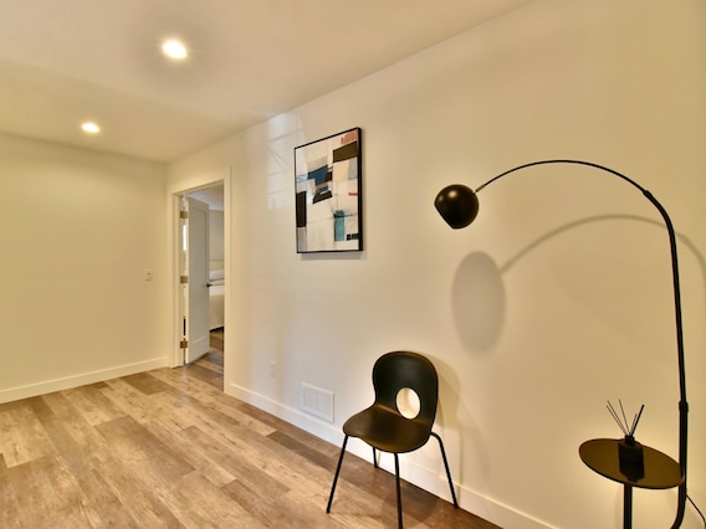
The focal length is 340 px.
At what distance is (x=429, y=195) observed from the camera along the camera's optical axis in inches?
76.0

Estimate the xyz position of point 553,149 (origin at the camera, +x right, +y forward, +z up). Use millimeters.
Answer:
(912, 1504, 521)

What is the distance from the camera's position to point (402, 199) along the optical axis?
2046 millimetres

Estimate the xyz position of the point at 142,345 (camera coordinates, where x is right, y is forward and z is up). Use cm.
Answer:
(-251, 414, -97)

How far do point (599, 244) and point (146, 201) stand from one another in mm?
4521

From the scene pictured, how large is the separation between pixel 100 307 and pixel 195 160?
1.94 m

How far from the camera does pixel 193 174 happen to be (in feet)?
12.6

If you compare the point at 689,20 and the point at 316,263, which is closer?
the point at 689,20

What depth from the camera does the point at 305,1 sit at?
157 cm

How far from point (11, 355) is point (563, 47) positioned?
4.91 metres

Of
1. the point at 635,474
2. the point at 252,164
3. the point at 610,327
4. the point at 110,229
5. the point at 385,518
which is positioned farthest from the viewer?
the point at 110,229

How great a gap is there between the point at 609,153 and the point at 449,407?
143 cm

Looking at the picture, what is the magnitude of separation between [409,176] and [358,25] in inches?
32.1

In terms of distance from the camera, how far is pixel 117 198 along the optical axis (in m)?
3.94

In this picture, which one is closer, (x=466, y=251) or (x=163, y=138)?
(x=466, y=251)

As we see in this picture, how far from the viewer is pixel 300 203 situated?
262 centimetres

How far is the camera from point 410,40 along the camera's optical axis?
185 centimetres

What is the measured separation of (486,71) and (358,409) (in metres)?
2.15

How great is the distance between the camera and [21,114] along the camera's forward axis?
2.83 meters

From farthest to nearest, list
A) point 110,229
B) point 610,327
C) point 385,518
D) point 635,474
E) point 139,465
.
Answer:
point 110,229, point 139,465, point 385,518, point 610,327, point 635,474

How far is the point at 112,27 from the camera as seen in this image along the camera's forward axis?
1766mm

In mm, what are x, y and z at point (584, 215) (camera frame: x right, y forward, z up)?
(1001, 1426, 212)

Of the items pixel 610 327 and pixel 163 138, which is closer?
pixel 610 327
